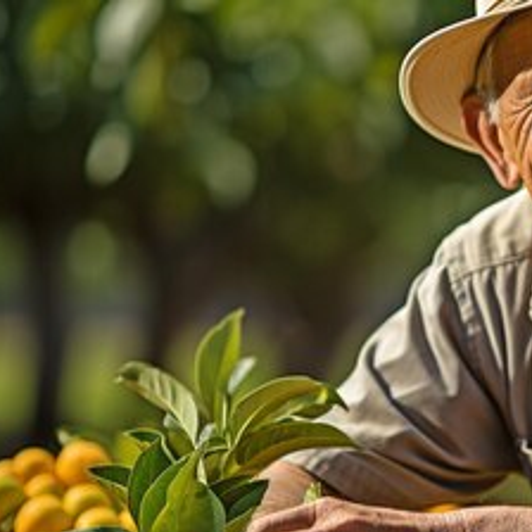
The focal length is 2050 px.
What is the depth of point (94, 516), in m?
3.07
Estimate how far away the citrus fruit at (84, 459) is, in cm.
337.9
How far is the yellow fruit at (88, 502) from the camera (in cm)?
317.8
